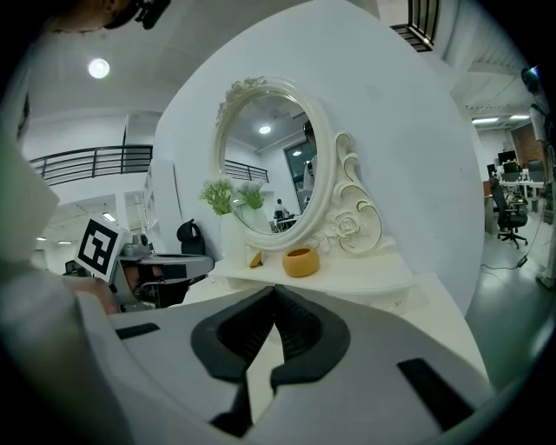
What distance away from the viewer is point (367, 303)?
0.198 m

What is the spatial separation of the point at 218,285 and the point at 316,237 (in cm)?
43.9

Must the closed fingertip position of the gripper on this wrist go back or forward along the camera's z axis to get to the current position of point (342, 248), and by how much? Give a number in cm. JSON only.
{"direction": "forward", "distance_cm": 21.2}

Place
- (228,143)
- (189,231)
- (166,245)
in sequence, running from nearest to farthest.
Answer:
(228,143), (189,231), (166,245)

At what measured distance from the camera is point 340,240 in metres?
0.322

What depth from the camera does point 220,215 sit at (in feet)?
1.447

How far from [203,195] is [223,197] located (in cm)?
7.3

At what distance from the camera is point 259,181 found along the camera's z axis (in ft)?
1.765

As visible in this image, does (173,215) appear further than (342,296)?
Yes

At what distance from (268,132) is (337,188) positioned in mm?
355

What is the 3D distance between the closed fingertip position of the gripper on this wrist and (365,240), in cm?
29.0

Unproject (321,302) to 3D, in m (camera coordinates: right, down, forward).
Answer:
(0.029, 0.056, 0.078)

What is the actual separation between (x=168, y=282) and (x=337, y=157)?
0.394 m

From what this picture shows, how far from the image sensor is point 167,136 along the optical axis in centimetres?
129.4

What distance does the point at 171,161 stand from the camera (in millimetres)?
1110

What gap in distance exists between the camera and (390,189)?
268 mm

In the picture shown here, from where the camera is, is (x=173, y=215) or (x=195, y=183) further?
(x=173, y=215)

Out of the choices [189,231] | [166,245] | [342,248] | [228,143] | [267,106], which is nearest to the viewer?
[342,248]

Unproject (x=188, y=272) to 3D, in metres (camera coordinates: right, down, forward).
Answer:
(-0.114, 0.065, 0.140)

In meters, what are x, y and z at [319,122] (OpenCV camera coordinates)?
(0.107, -0.256, 0.288)

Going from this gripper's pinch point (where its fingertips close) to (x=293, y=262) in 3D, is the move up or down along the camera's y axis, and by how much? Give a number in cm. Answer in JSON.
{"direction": "down", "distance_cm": 4.7}

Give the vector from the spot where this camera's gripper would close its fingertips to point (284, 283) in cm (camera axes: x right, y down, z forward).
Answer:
(2.2, 10.1, 19.5)

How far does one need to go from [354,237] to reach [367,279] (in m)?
0.113

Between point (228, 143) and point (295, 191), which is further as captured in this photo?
point (228, 143)

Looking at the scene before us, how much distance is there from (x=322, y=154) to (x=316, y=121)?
97mm

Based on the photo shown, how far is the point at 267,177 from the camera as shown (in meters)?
0.510

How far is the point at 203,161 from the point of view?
2.494 ft
